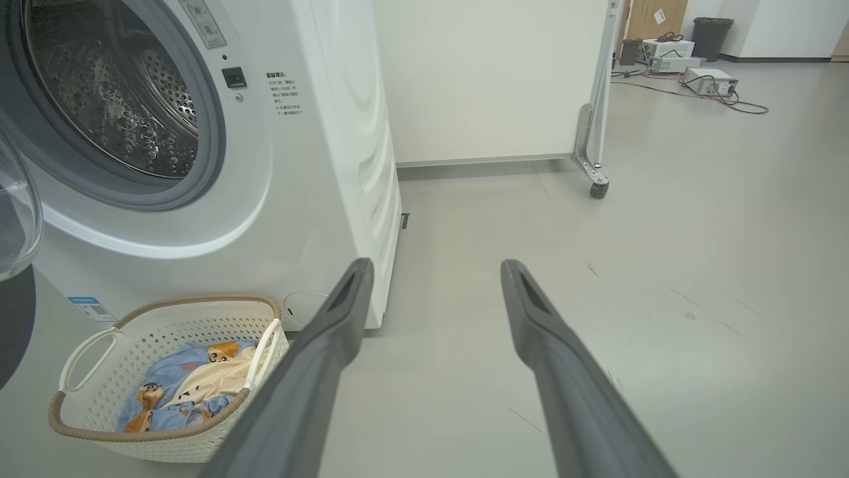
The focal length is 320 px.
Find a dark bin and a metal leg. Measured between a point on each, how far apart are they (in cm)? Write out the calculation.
Dark bin: at (713, 30), depth: about 207.2 cm
Metal leg: at (583, 137), depth: about 95.0 cm
Gap across the image: about 184.4 cm
Depth gap = 207.2 - 95.0 = 112.2 cm
Straight-line distance = sqrt(gap across the image^2 + depth gap^2) = sqrt(184.4^2 + 112.2^2) = 215.9 cm
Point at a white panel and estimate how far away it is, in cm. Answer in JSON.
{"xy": [484, 80], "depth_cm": 86.1}
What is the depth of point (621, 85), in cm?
183.6
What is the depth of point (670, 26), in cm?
216.5
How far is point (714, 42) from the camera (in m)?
2.112
